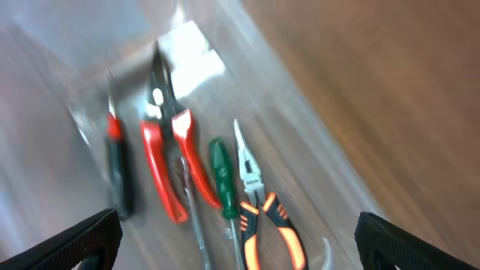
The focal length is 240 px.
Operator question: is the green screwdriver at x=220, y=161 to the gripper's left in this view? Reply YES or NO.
YES

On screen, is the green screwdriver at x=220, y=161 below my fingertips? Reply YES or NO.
NO

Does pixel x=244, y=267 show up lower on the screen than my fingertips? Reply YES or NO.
YES

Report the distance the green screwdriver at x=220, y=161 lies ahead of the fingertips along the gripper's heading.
12.2 cm

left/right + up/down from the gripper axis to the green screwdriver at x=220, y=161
1.6 cm to the left / 4.5 cm down

